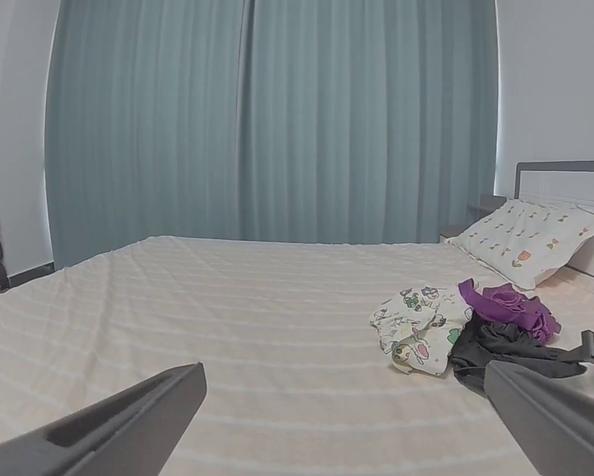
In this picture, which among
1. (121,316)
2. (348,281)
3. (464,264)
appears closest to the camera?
(121,316)

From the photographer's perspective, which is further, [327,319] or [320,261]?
[320,261]

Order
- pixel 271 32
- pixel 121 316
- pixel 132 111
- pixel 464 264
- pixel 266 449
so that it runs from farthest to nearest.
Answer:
pixel 132 111, pixel 271 32, pixel 464 264, pixel 121 316, pixel 266 449

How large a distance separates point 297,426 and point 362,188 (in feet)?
5.135

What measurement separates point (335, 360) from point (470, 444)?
297mm

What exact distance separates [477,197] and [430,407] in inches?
67.71

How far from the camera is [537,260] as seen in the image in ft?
2.798

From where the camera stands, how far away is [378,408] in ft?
1.465

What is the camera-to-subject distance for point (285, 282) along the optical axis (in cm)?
103.6

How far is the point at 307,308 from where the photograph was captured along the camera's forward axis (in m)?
0.831

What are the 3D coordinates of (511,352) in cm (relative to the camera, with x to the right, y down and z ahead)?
(41.6, 23.6, 49.7)

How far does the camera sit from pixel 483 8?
56.20 inches

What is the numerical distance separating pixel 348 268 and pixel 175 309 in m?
0.648

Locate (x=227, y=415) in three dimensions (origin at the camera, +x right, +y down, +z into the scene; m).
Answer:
(-0.114, 0.276, 0.446)

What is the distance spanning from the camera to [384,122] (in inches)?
67.51

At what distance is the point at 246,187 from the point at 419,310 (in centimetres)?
149.1

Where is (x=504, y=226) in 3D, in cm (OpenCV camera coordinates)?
(93.9, -4.2, 119.8)

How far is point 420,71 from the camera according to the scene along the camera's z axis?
1.616m

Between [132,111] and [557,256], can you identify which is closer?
[557,256]

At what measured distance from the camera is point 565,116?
0.950 meters

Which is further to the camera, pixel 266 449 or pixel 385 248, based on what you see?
pixel 385 248

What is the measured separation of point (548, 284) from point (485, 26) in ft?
5.532

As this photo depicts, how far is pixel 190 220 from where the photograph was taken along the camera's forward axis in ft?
6.693
